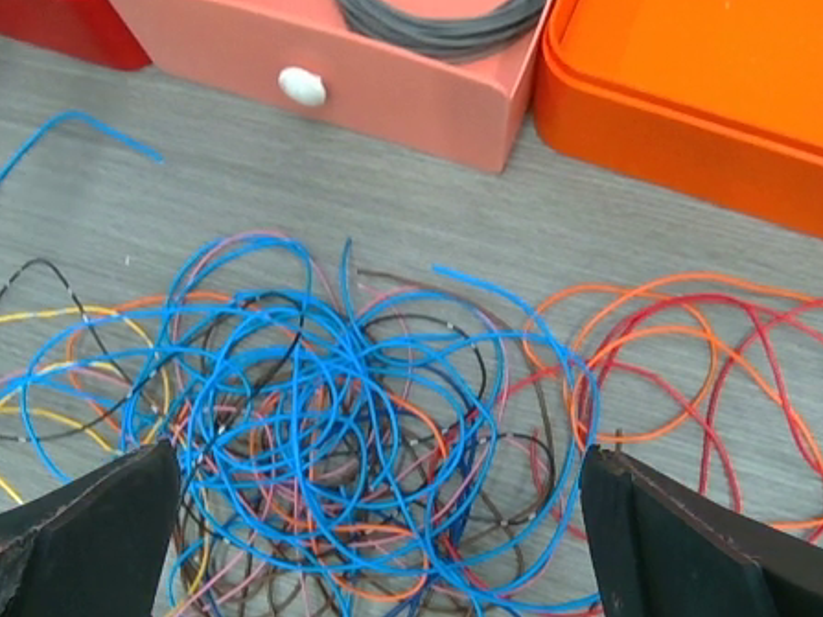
The gripper needs to line up with the pink box near (229, 15); what side-to-side move does that take?
=> 65 mm to the left
is the gripper right of the red box near (56, 11)
True or false?
=> true
Range to the orange tray near (792, 85)?
=> 322 mm
